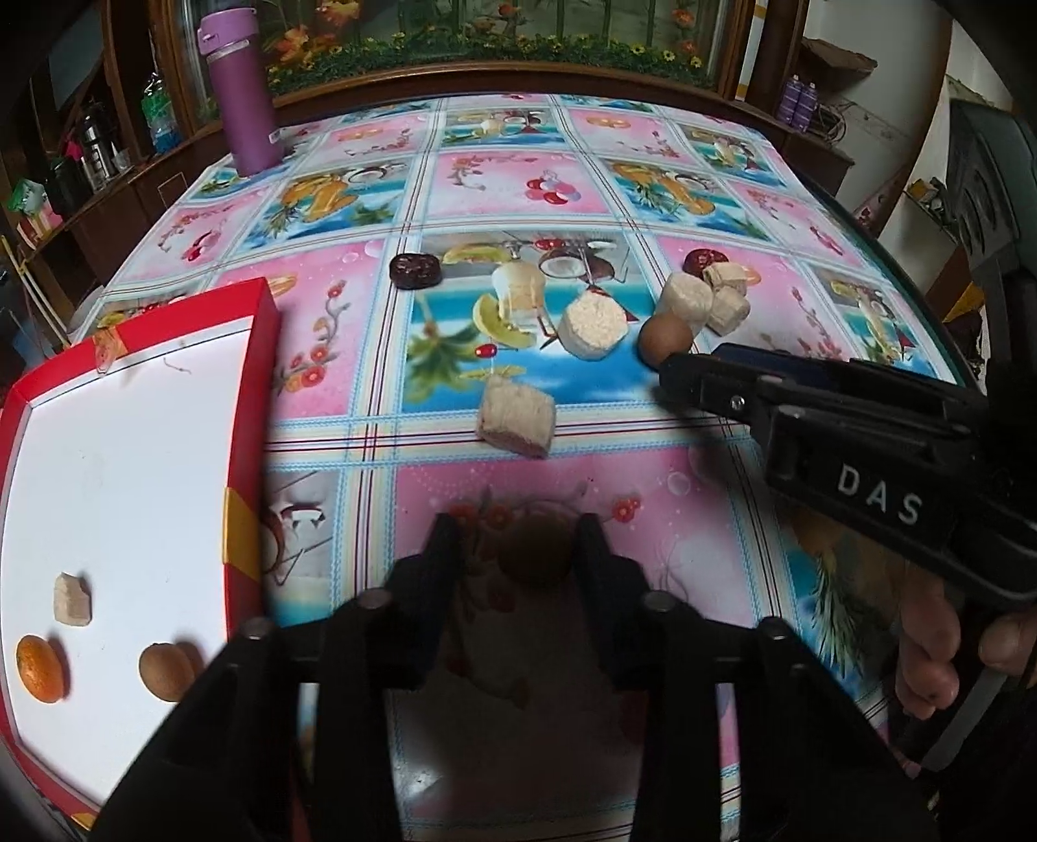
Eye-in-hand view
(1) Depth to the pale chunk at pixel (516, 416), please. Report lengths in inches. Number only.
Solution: 4.9
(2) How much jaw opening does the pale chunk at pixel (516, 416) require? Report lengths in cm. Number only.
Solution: 2.5
